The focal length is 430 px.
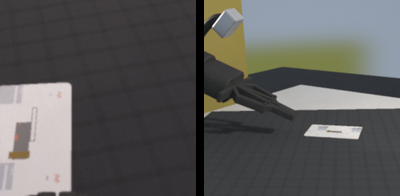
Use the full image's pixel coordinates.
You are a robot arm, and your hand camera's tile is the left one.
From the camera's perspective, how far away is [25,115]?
23.0 cm

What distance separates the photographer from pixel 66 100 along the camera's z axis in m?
0.237

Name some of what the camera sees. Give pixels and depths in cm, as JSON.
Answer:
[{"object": "card", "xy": [15, 149], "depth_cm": 21.3}]

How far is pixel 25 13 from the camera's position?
0.301 m

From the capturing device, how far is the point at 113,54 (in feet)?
0.875
